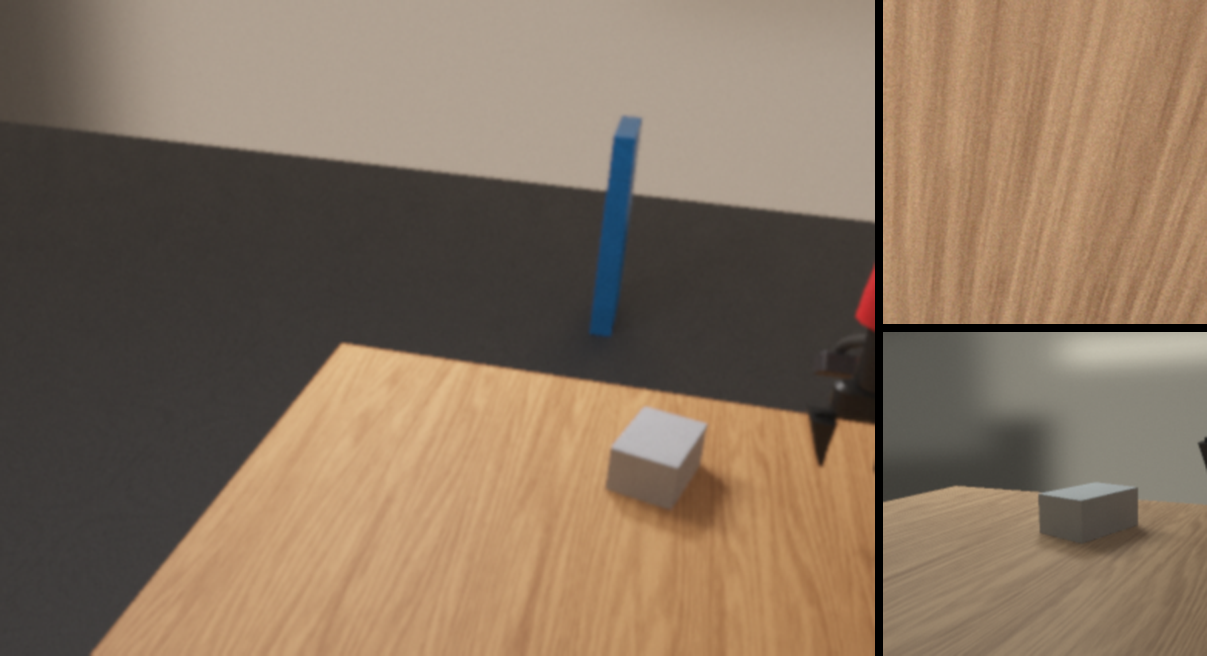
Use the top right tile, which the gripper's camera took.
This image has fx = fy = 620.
Tell me which of point (x=889, y=130) and point (x=1019, y=261) sits nearer to the lens. Point (x=889, y=130).
what is distance of point (x=933, y=301) to the camera
No need to be exact. About 17 centimeters.
What's the camera's distance to point (x=1194, y=70)? No need to be exact. About 14 centimeters.
How far off is point (x=1090, y=204) from whoever took this picture? No need to be exact. About 15 centimeters.
How far apart, point to point, are point (x=1194, y=70) and point (x=1090, y=204)? No need to be exact. About 4 centimeters.
